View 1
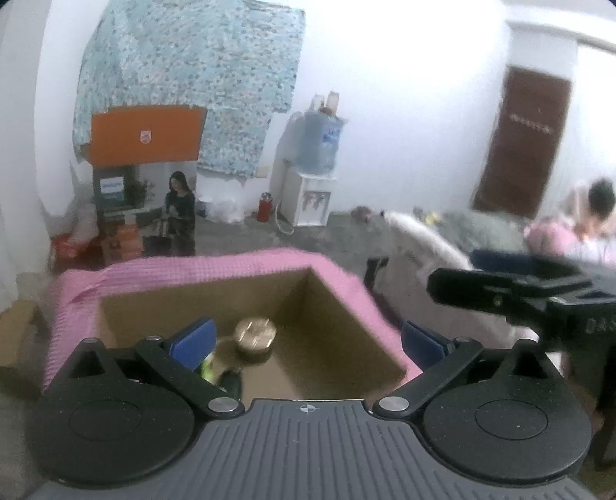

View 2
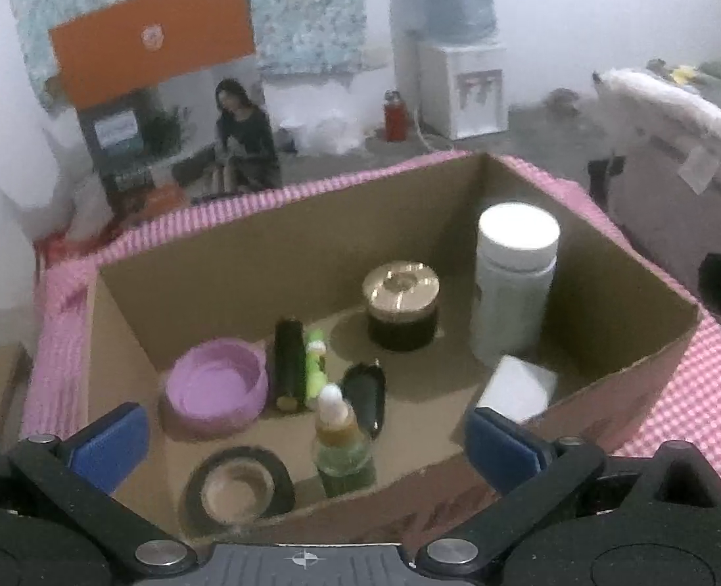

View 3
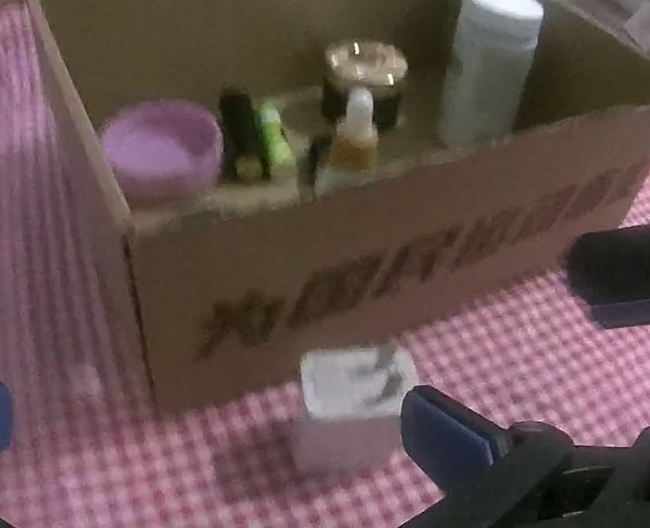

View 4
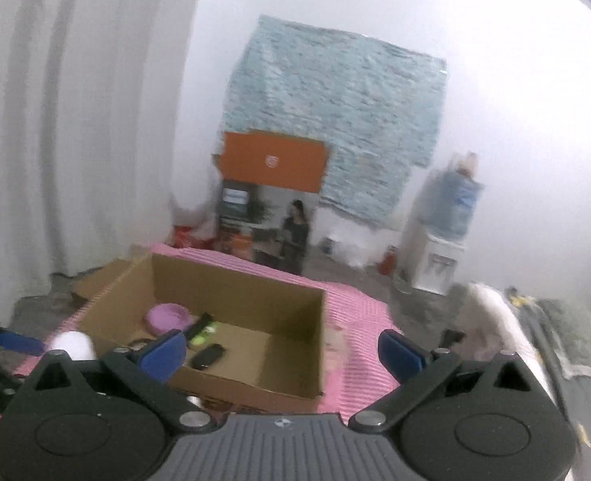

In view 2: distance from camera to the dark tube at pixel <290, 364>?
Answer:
Roughly 13.3 in.
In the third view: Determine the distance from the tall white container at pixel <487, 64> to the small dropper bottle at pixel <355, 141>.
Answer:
They're about 5.5 in apart.
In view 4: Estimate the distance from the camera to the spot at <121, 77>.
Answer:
About 43.9 in from the camera.
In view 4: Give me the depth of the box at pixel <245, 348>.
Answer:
Approximately 18.3 in.
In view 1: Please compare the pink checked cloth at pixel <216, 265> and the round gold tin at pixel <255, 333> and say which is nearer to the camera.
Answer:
The nearer one is the round gold tin.
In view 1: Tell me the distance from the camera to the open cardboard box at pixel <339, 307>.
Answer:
14.7 in from the camera.
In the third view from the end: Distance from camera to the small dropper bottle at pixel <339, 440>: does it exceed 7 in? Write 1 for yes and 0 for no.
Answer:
1
